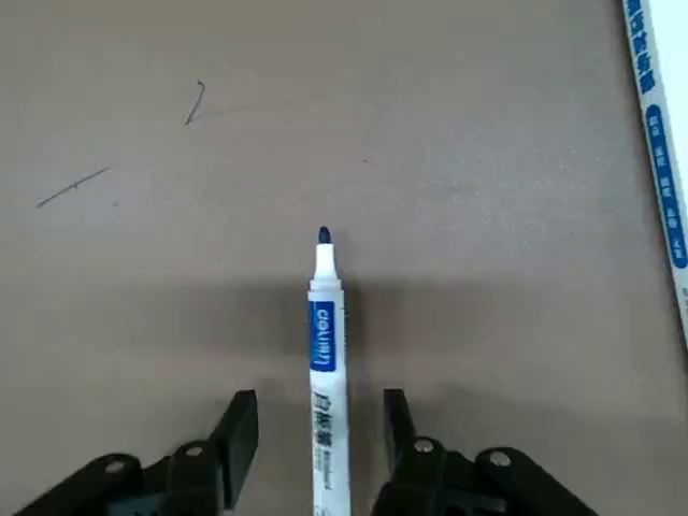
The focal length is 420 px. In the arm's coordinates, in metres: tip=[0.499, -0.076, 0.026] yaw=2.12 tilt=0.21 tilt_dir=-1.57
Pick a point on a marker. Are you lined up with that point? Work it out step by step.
Marker: at (327, 354)
Spot straight below the gripper: (322, 405)
Gap right in the image ~ 0.002 m
Gap up in the image ~ 0.021 m
Image right, in the arm's axes = (cos(yaw), sin(yaw)) = (cos(2.12), sin(2.12)) = (-0.522, 0.853)
Image up, in the arm's axes = (-sin(yaw), cos(yaw)) = (-0.853, -0.522)
Move = gap right * image right + gap up * image up = 0.002 * (-0.522, 0.853) + 0.021 * (-0.853, -0.522) = (-0.019, -0.009) m
Target = tip + move = (0.499, -0.076) + (-0.019, -0.009) = (0.480, -0.085) m
Distance to move = sqrt((-0.019)**2 + (-0.009)**2) = 0.021 m
Lined up (within 0.02 m)? 0.021 >= 0.02, so no
